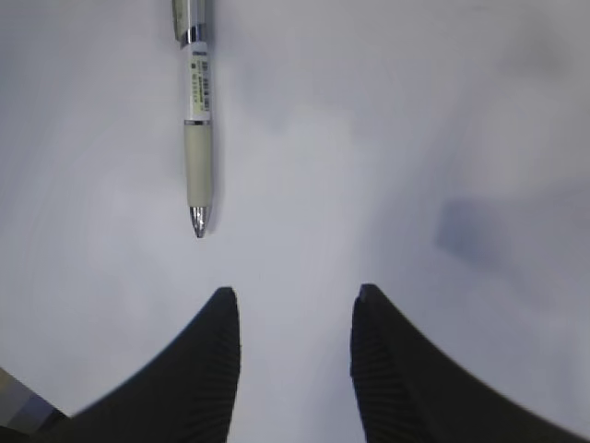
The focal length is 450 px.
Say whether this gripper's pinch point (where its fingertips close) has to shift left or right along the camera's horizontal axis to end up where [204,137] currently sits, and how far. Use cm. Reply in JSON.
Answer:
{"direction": "left", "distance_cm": 4.1}

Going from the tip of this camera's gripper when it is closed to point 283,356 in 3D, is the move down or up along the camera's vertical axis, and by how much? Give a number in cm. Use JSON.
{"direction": "down", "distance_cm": 5.3}

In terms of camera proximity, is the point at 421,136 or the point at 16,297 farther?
the point at 16,297

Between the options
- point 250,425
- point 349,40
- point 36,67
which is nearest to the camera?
point 349,40

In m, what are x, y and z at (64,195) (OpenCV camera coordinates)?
(-0.118, -0.004, 0.232)

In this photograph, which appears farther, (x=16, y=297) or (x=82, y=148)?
(x=16, y=297)

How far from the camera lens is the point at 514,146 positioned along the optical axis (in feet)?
0.63

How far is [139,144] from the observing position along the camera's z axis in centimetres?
22.0

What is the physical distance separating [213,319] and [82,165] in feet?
0.54

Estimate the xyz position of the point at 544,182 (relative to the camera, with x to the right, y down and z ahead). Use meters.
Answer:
(0.105, -0.009, 0.194)

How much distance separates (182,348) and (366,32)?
15.4cm

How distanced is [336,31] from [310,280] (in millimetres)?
114

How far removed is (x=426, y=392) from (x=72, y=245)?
216mm

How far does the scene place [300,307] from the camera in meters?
0.22

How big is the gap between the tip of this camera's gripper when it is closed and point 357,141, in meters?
0.10

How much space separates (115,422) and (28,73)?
0.21 meters

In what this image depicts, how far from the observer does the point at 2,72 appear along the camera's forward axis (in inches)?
8.82

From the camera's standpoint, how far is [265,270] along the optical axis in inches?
8.78

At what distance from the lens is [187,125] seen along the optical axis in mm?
203

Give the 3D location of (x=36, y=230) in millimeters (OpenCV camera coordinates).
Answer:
(-137, 14, 240)

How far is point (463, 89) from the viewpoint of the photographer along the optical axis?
0.624 ft

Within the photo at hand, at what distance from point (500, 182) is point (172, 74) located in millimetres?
154

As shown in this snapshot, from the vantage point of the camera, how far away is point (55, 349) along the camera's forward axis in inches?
10.03

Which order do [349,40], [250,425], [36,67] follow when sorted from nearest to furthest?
[349,40], [36,67], [250,425]

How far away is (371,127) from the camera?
0.20 metres

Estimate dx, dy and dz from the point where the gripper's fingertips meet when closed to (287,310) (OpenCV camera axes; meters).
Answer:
(-0.004, 0.028, 0.105)

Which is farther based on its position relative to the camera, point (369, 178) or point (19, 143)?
point (19, 143)
